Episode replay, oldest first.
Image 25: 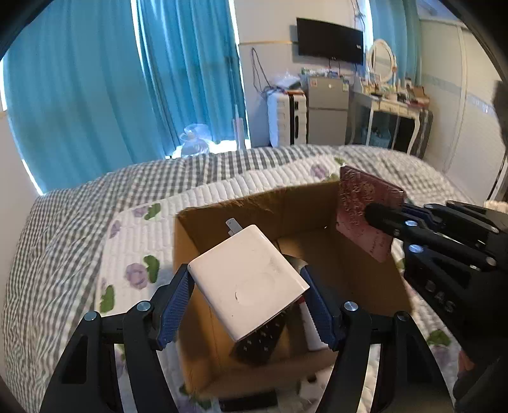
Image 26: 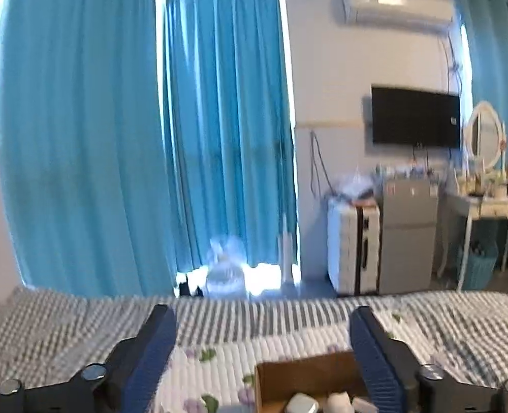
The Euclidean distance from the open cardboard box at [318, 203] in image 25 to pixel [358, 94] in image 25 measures 75.2 inches.
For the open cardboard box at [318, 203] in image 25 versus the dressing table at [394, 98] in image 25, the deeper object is the dressing table.
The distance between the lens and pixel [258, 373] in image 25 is 6.2 inches.
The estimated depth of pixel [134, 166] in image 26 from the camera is 68.5 inches.
